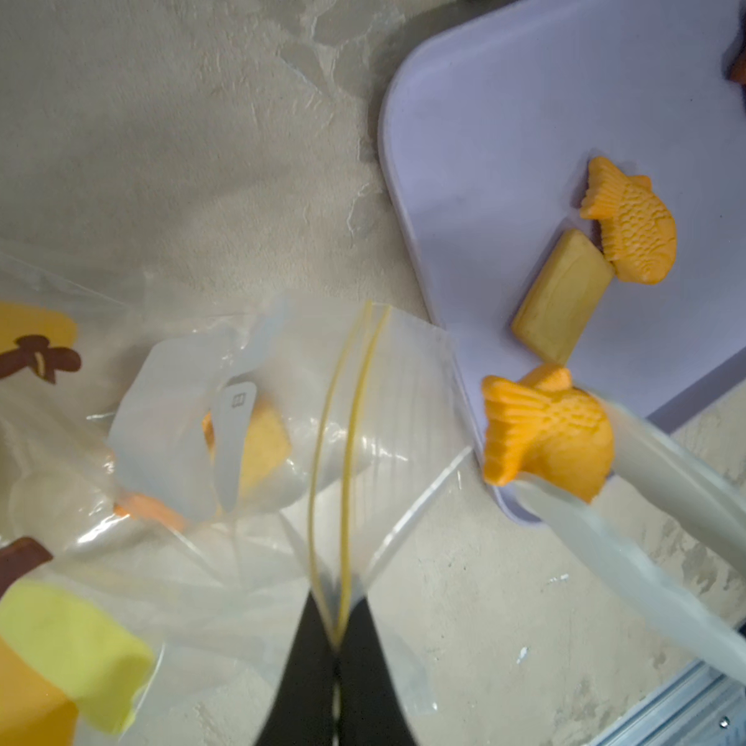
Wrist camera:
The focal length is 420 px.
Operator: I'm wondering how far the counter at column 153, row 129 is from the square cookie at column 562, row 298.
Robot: 18.7 cm
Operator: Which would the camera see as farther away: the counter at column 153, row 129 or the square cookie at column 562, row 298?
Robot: the square cookie
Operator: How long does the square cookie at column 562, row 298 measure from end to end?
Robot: 5.6 cm
